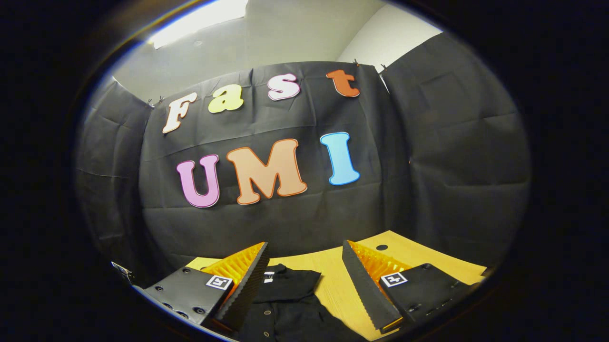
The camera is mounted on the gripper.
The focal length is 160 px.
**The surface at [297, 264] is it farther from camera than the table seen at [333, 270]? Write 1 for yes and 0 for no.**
1

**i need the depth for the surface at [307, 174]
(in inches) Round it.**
30 in

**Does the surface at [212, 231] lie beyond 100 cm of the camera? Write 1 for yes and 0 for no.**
0

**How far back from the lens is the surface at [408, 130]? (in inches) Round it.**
31 in

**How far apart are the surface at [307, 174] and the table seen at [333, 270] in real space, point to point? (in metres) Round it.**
0.51 m

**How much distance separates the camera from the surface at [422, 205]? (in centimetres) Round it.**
79 cm

